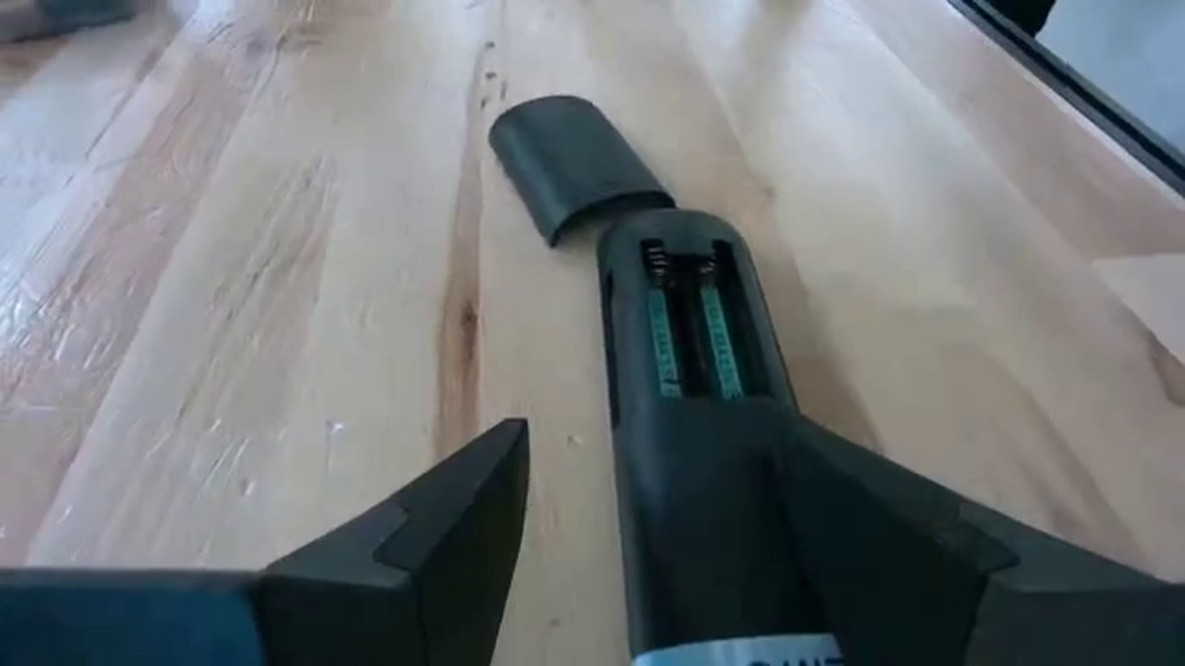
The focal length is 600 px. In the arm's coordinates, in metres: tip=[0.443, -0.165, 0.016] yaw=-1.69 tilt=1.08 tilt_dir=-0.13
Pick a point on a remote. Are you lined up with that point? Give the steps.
Remote: pixel (695, 426)
Where the gripper would land if lowered straight down: (650, 449)
Offset right in the image ≈ 0.008 m
Offset up in the image ≈ 0.005 m
Image right, in the arm's axes = (cos(yaw), sin(yaw)) = (cos(-1.69), sin(-1.69)) = (-0.119, -0.993)
Image up, in the arm's axes = (-sin(yaw), cos(yaw)) = (0.993, -0.119)
Move = offset right × image right + offset up × image up = 0.008 × (-0.119, -0.993) + 0.005 × (0.993, -0.119) = (0.004, -0.009) m
Target = tip + move = (0.443, -0.165) + (0.004, -0.009) = (0.447, -0.174) m
Distance to move = √(0.004² + (-0.009)²) = 0.010 m
Lined up (within 0.02 m)? 0.010 < 0.02, so yes
